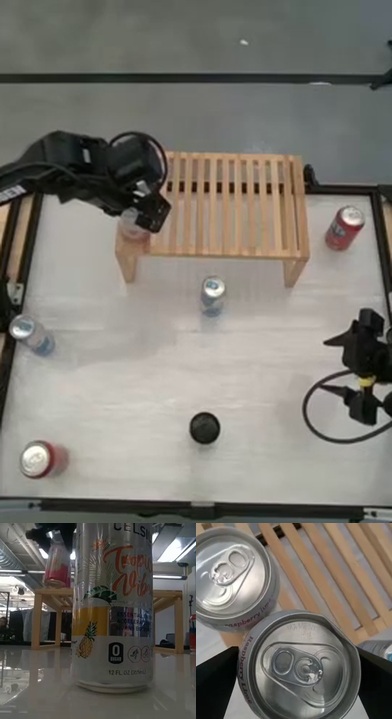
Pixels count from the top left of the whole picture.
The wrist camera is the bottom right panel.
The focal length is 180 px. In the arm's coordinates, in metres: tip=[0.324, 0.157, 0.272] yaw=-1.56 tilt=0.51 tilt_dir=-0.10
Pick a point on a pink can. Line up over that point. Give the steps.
Pink can: pixel (301, 663)
Going straight down, the gripper lands at: (290, 653)
Gap right in the picture ≈ 0.002 m
Gap up in the picture ≈ -0.004 m
Picture right, in the arm's axes = (cos(yaw), sin(yaw)) = (cos(-1.56), sin(-1.56)) = (0.011, -1.000)
Picture up, in the arm's axes = (-sin(yaw), cos(yaw)) = (1.000, 0.011)
Move = gap right × picture right + gap up × picture up = 0.002 × (0.011, -1.000) + (-0.004) × (1.000, 0.011) = (-0.004, -0.002) m
Target = tip + move = (0.324, 0.157) + (-0.004, -0.002) = (0.320, 0.155) m
Distance to move = √((-0.004)² + (-0.002)²) = 0.004 m
Already lined up (within 0.02 m)? 0.004 < 0.02, so yes
